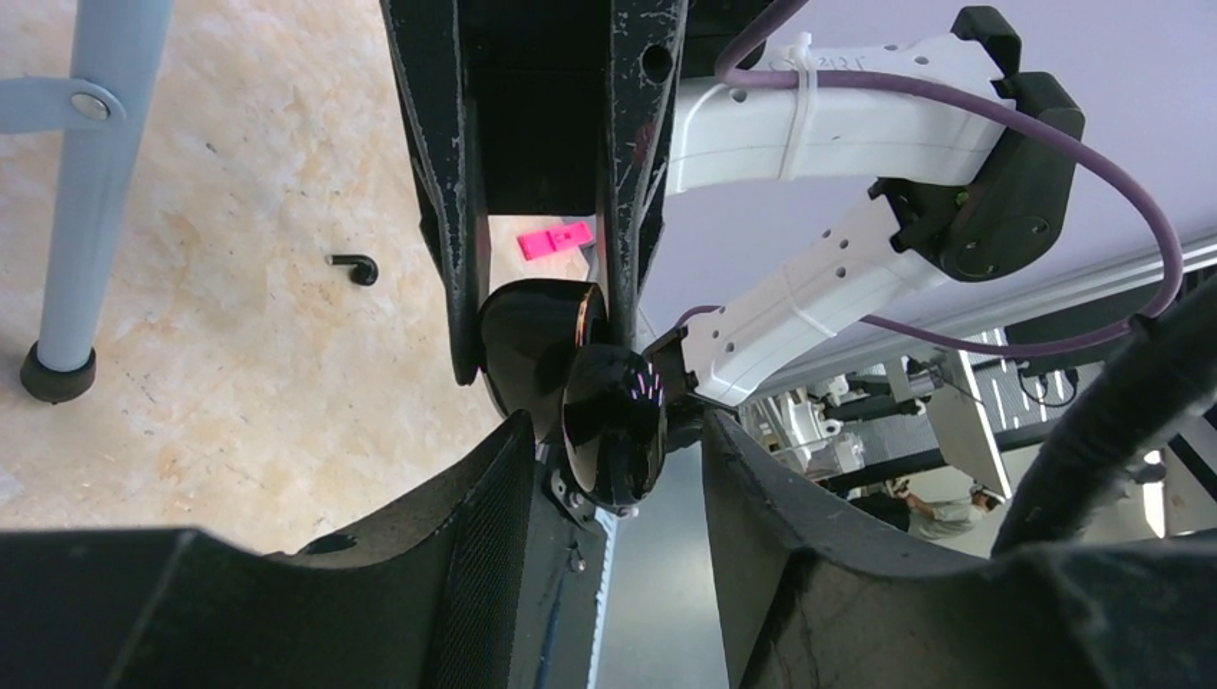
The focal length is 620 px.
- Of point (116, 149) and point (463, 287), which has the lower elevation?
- Point (116, 149).
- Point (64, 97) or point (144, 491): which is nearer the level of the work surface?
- Point (144, 491).
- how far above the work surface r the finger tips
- About 8.3 inches.
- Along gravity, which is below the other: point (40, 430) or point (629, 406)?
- Point (40, 430).
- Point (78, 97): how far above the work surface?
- About 5.8 inches.
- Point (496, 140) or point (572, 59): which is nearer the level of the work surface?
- Point (496, 140).
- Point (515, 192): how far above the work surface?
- About 7.3 inches.
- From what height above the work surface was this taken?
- About 10.7 inches.
